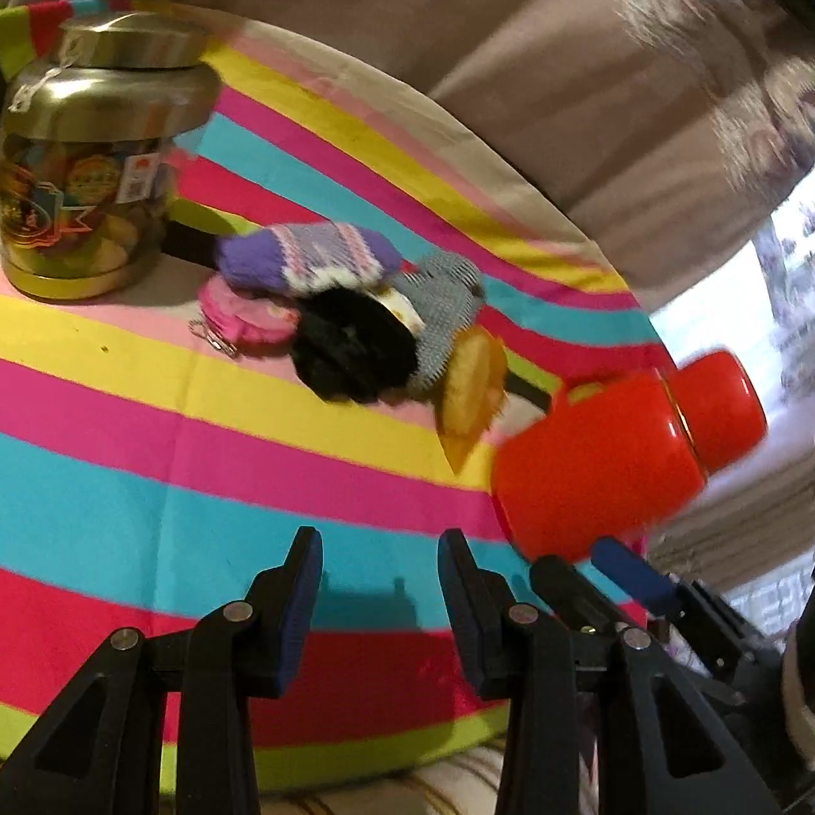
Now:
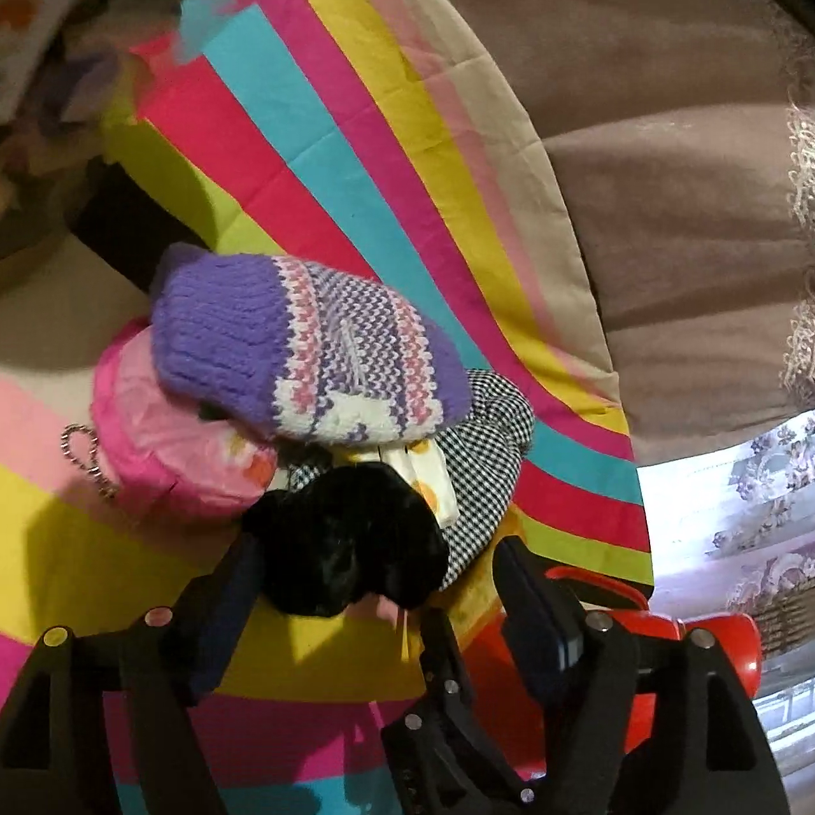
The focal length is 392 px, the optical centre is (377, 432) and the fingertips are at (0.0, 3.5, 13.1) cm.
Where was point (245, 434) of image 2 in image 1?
[279, 302]
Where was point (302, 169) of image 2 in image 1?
[273, 185]
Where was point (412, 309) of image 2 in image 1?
[350, 226]
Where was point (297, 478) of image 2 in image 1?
[312, 317]
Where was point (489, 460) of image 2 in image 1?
[444, 297]
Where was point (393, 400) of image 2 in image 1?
[349, 266]
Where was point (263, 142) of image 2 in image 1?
[244, 180]
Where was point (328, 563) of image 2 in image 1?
[337, 352]
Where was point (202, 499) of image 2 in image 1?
[264, 332]
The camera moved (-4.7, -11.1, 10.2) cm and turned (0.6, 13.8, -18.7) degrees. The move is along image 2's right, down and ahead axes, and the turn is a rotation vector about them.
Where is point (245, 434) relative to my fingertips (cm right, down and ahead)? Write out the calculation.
In image 1: (279, 302)
Lens distortion: too large to triangulate
Depth by eye ~ 12.7 cm
Right of the camera ~ -4.5 cm
Down from the camera ~ 0.1 cm
Offset = (right, down, depth) - fingertips = (-4.5, 0.1, 12.7) - (0.0, 3.5, 13.1) = (-4.5, -3.4, -0.4) cm
Would the fingertips close on that exact spot? no
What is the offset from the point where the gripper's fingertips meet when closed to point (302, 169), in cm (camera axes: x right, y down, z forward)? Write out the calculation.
In image 1: (273, 185)
Lens distortion: too large to triangulate
Depth by eye ~ 22.5 cm
Right of the camera ~ -5.2 cm
Down from the camera ~ -18.4 cm
Offset = (right, down, depth) - fingertips = (-5.2, -18.4, 22.5) - (0.0, 3.5, 13.1) = (-5.2, -21.9, 9.4) cm
Would the fingertips close on that exact spot? no
